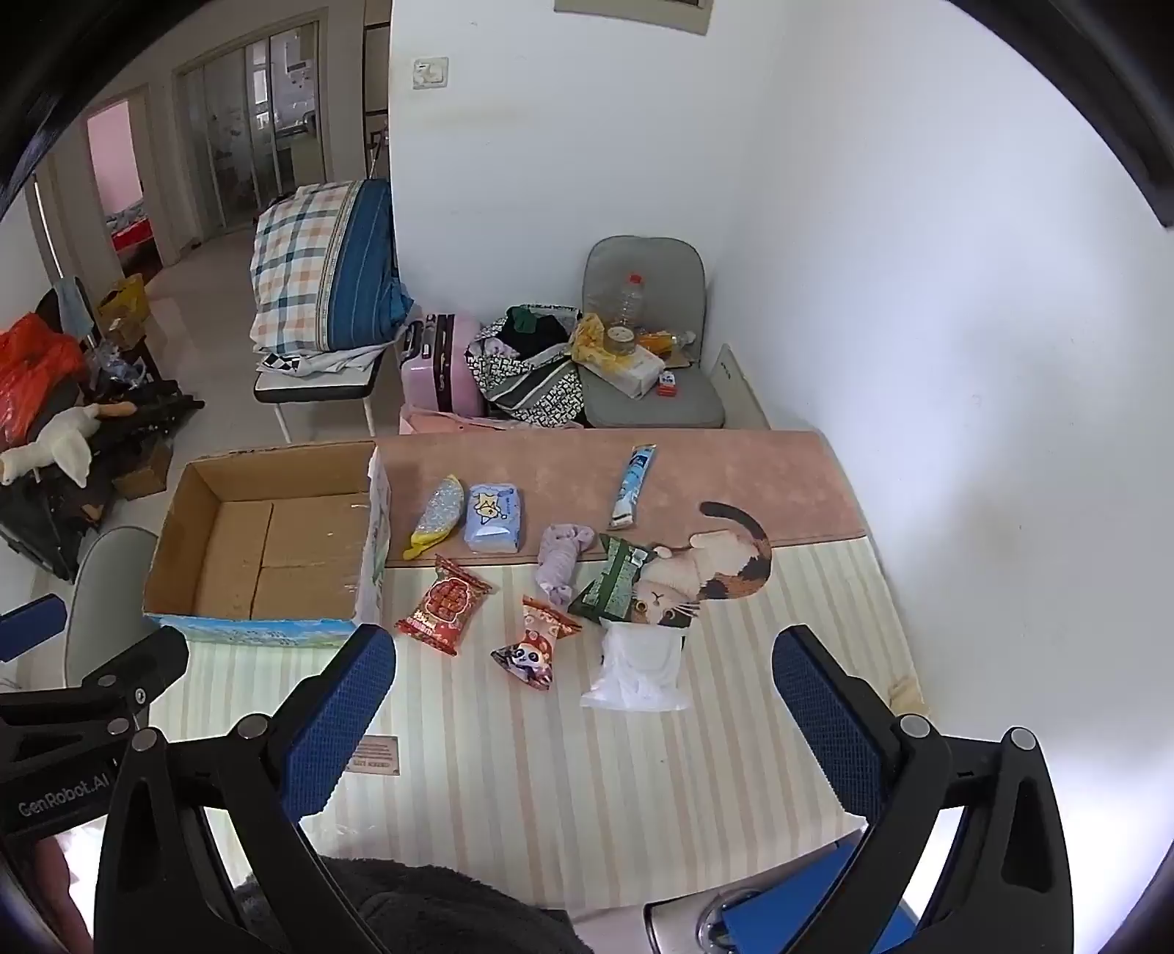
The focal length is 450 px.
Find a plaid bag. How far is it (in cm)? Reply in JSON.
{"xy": [540, 389], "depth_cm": 123.1}
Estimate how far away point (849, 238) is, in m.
0.649
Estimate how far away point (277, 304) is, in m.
1.014
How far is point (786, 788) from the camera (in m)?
0.442
